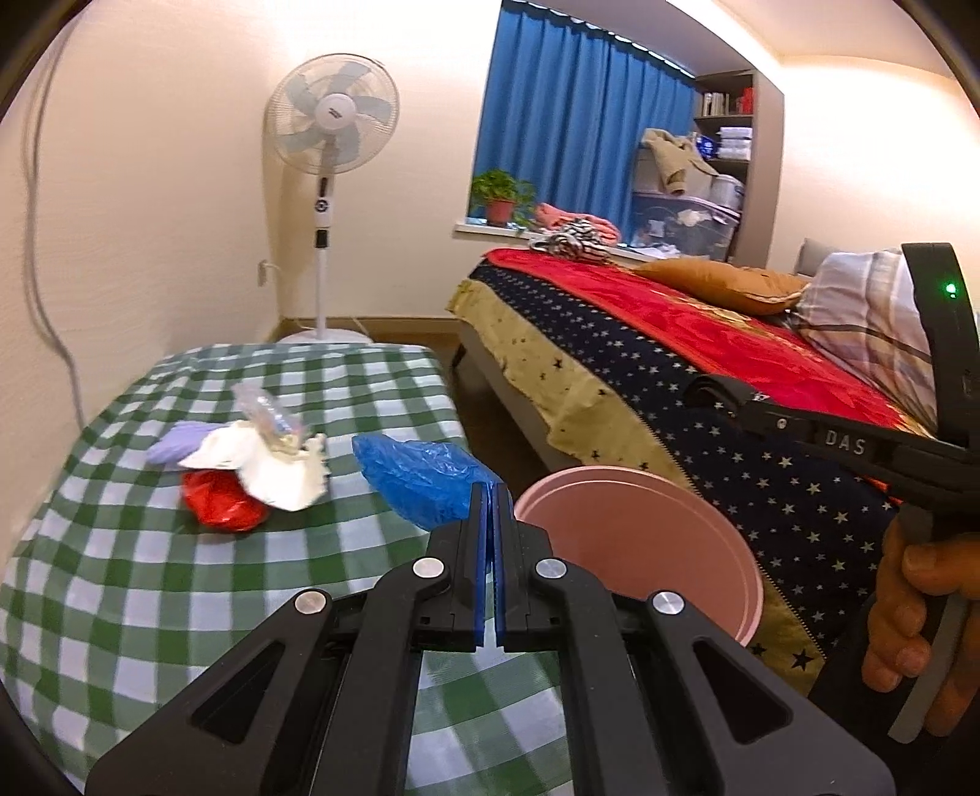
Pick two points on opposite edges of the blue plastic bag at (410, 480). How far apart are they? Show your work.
Physical span ≈ 3.4 cm
Edges: (390, 505), (441, 442)
Apparent span = √((441 - 390)² + (505 - 442)²) = 81 px
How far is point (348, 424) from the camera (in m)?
0.379
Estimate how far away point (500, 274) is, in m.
0.939
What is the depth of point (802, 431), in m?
0.119
